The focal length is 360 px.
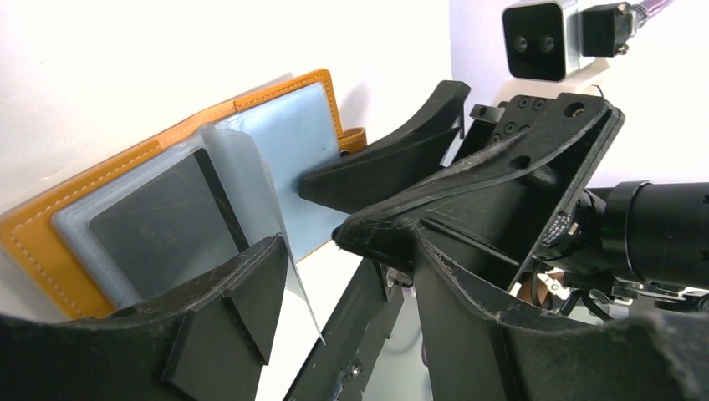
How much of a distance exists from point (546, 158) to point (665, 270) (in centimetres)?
10.6

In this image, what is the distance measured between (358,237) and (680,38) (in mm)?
574

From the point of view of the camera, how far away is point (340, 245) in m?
0.143

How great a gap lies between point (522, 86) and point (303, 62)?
0.442 ft

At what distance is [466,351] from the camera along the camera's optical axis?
0.070m

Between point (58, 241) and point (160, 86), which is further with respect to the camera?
point (160, 86)

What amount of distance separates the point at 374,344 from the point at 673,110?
535 mm

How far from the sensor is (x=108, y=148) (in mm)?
128

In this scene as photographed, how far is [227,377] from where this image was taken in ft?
0.283

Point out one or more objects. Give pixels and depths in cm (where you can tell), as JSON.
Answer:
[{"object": "clear sleeve leaf", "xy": [251, 180]}, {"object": "dark card", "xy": [159, 225], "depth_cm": 14.4}]

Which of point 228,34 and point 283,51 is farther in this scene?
point 283,51

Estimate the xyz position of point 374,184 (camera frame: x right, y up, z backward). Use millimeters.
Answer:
(9, 12, -211)

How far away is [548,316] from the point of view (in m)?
0.070

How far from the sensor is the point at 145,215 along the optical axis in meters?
0.138

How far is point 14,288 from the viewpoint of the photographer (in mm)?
109

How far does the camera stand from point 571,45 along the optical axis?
0.186m

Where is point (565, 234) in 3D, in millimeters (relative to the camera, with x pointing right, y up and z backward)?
(119, -17, -207)

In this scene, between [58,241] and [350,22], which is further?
[350,22]
